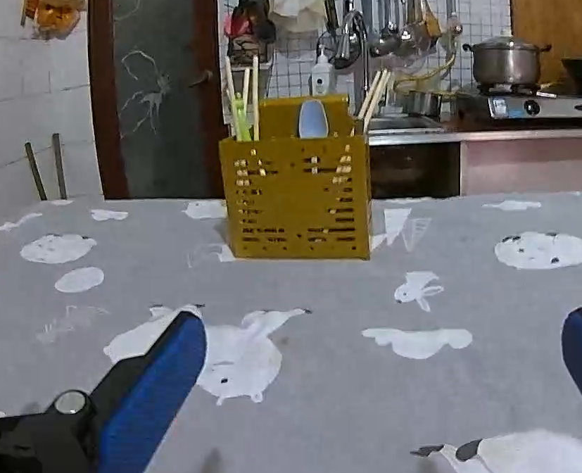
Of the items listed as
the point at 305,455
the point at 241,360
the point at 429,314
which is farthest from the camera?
the point at 429,314

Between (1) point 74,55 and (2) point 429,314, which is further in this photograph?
(1) point 74,55

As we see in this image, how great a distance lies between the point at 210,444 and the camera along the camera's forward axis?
0.230 metres

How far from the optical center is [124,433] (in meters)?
0.074

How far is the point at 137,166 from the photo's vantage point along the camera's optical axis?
1.875m

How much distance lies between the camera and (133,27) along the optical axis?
164.6cm

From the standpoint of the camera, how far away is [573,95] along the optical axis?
3.948 feet

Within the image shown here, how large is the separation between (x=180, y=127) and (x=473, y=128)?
1.203 m

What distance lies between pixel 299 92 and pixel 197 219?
1.212 metres

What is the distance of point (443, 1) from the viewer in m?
1.479

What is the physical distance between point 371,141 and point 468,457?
3.358ft

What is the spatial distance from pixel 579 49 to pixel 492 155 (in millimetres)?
905

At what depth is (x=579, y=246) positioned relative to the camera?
391mm

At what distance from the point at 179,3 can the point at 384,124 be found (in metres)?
1.017

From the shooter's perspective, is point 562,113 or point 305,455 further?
point 562,113

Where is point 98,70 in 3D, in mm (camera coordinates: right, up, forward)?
(-895, 695, 1714)

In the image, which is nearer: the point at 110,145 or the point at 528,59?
the point at 528,59

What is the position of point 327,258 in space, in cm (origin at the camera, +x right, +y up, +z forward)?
(3.8, -2.3, 46.0)

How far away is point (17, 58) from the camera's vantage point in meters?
1.474

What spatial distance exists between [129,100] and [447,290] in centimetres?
176.3

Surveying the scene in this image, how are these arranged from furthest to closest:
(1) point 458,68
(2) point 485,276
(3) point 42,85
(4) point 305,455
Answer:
1. (3) point 42,85
2. (1) point 458,68
3. (2) point 485,276
4. (4) point 305,455

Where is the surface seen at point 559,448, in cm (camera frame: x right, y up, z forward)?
(13.5, -12.1, 18.1)

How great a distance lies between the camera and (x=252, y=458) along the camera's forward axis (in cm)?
22.0
